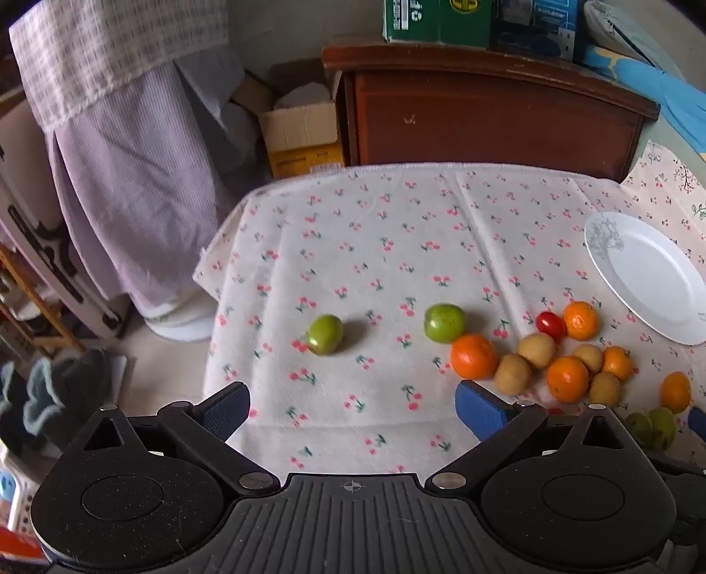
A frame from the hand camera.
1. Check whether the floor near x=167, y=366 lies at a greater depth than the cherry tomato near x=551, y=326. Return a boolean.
true
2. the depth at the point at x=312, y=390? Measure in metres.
0.220 metres
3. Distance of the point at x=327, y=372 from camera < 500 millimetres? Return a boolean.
true
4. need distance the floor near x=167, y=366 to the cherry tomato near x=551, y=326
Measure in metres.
0.695 metres
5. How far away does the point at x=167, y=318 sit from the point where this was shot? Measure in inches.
24.1 inches
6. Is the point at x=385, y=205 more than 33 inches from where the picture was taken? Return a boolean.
false
